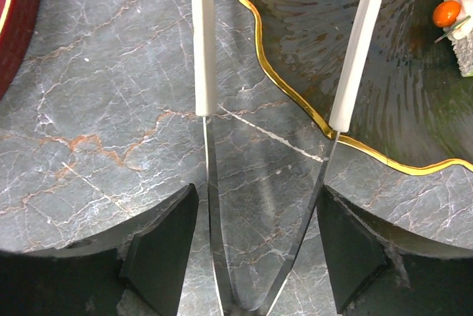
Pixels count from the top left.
Would the fingertips move past the glossy red tray @ (8,14) with the gripper advancing 8.1 cm?
A) Yes B) No
A
From the camera's view, does the gripper sit left or right of the glossy red tray @ (8,14)?
A) left B) right
B
